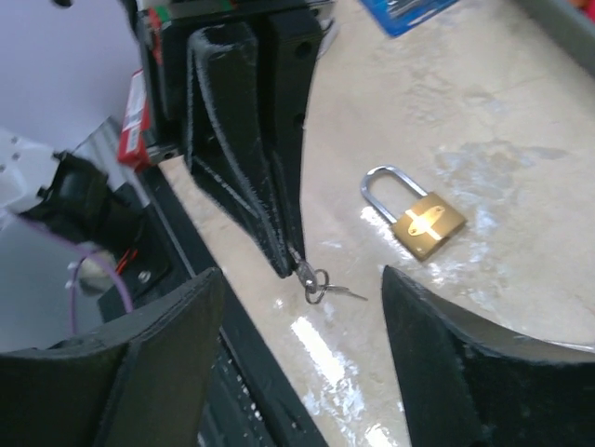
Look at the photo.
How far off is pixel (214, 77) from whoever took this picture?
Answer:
130 millimeters.
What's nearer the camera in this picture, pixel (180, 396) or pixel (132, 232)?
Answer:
Pixel (180, 396).
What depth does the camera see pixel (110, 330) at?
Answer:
82 millimeters.
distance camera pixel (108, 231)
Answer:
458 millimeters.
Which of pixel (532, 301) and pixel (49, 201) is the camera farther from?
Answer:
Pixel (49, 201).
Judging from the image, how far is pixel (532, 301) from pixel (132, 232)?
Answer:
462 millimeters.
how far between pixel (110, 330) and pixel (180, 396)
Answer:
28 millimeters.
